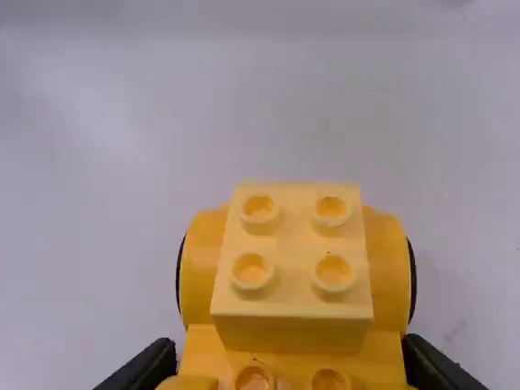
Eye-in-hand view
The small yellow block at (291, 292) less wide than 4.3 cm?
yes
